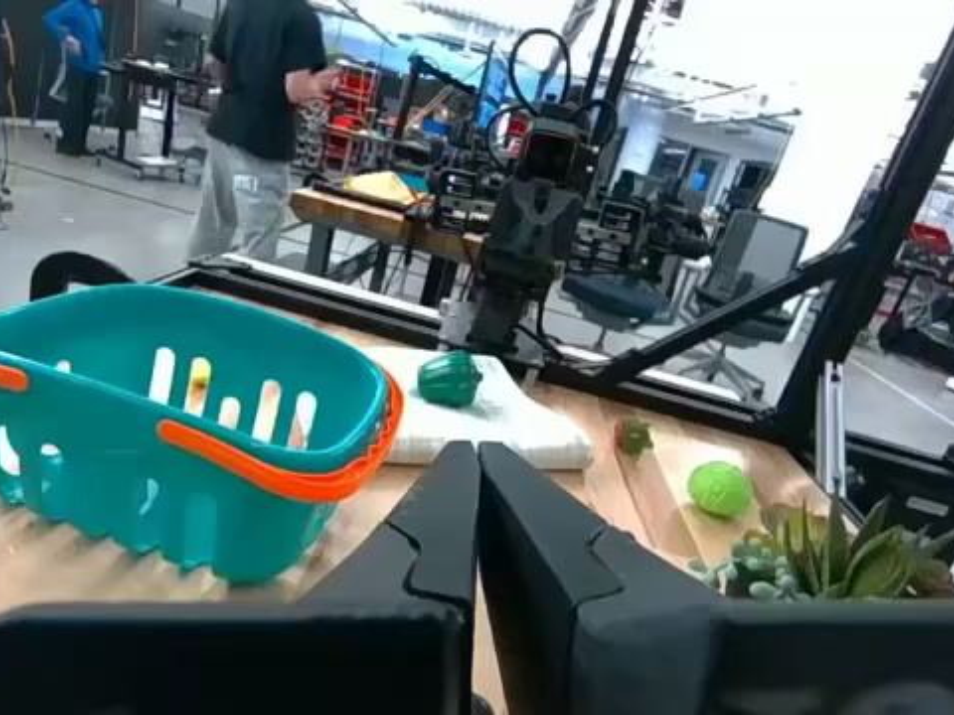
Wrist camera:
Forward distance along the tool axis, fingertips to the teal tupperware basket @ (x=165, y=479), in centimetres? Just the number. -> 16.8
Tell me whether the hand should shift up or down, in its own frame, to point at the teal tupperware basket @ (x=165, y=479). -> down
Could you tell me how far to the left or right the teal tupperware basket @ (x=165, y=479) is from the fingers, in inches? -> left by 5.3
